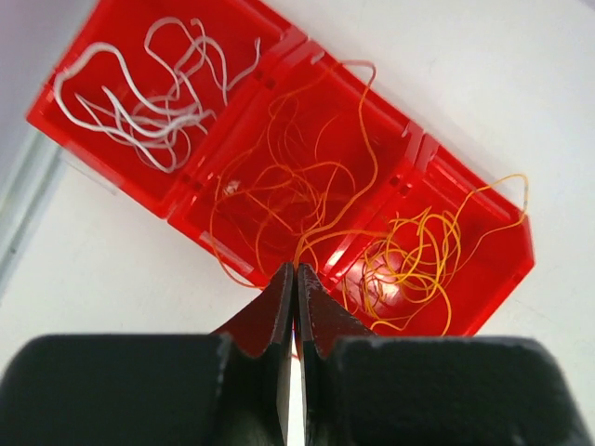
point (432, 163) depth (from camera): 28.4 centimeters
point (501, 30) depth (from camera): 31.9 centimeters
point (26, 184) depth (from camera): 34.8 centimeters
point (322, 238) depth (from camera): 27.5 centimeters
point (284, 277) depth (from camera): 12.5 centimeters
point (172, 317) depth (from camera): 35.5 centimeters
